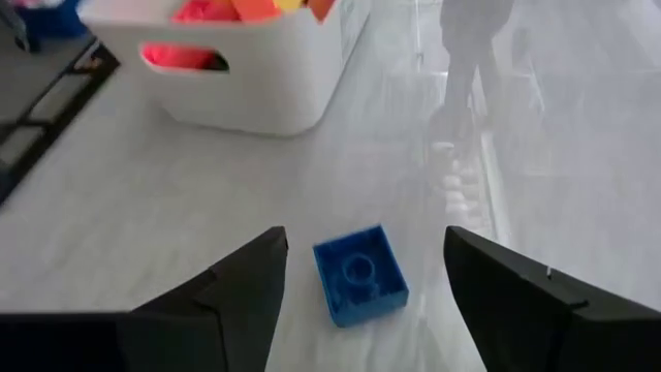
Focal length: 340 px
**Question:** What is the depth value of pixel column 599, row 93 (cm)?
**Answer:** 21 centimeters

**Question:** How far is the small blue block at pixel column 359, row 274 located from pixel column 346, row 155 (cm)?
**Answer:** 8 centimeters

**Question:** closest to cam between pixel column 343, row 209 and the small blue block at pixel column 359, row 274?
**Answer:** the small blue block at pixel column 359, row 274

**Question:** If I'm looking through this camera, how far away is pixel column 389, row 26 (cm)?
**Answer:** 29 centimeters

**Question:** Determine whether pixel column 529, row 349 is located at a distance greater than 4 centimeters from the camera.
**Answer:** yes

